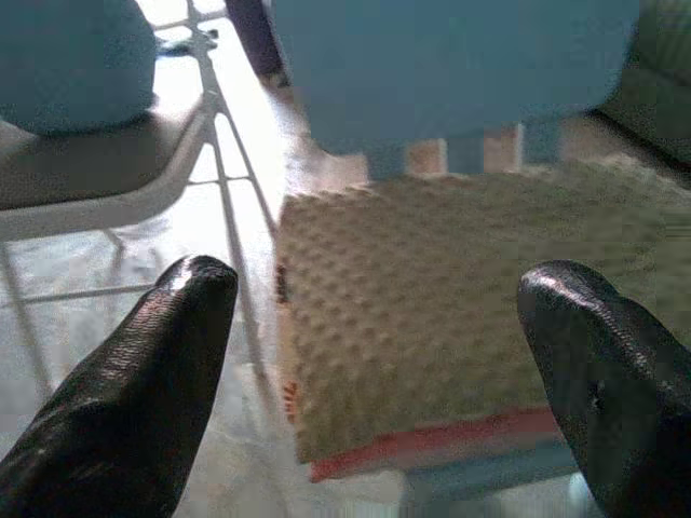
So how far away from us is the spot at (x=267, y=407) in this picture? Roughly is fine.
0.76 m.

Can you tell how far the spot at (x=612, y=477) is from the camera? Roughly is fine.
0.07 m.

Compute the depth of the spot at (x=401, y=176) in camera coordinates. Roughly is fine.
0.47 m.

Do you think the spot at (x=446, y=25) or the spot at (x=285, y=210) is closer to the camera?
The spot at (x=446, y=25).

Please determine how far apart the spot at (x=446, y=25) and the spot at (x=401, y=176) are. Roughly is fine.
0.15 m.

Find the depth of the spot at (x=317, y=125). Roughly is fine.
0.43 m.

